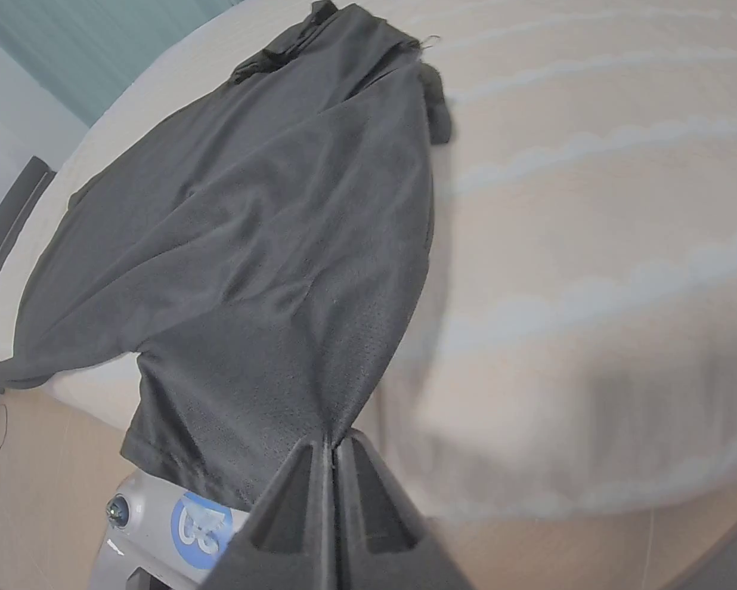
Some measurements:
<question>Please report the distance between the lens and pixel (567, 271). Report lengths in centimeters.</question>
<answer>about 11.4 cm</answer>
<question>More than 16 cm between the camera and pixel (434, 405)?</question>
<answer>no</answer>
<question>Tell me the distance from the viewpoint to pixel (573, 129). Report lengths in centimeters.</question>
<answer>about 13.9 cm</answer>
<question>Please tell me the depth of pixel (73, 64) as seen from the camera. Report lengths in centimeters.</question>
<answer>about 120.6 cm</answer>
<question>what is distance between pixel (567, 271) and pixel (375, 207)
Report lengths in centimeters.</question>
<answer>about 8.9 cm</answer>
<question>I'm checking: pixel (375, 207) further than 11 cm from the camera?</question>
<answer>yes</answer>
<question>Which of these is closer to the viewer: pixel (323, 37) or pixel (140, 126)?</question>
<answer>pixel (323, 37)</answer>
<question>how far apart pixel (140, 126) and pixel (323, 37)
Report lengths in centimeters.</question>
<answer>about 43.0 cm</answer>
